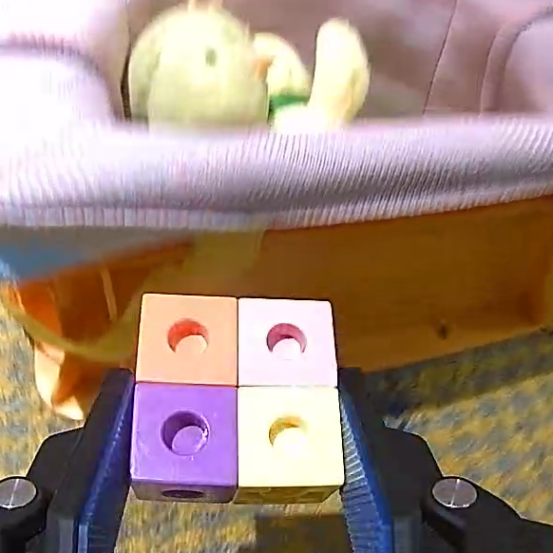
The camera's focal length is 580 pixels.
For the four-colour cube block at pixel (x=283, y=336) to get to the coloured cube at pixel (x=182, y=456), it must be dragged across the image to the left.
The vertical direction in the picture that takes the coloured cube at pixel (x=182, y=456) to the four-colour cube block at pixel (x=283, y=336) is up.
